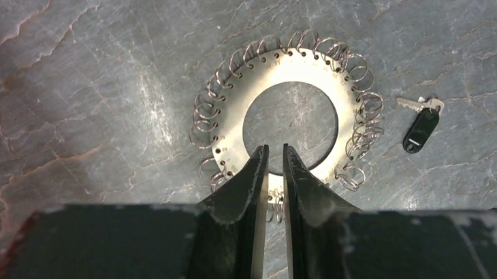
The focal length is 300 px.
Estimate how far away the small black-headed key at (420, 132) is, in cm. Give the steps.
True size ≈ 4.8 cm
Endpoints: (420, 102), (420, 150)
Apparent size = 150 - 102 = 48 px
Distance from the camera = focal length · true size / apparent size = 300 · 4.8 / 48 = 30.0 cm
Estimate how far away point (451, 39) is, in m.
0.276
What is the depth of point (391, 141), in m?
0.286
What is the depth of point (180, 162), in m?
0.246
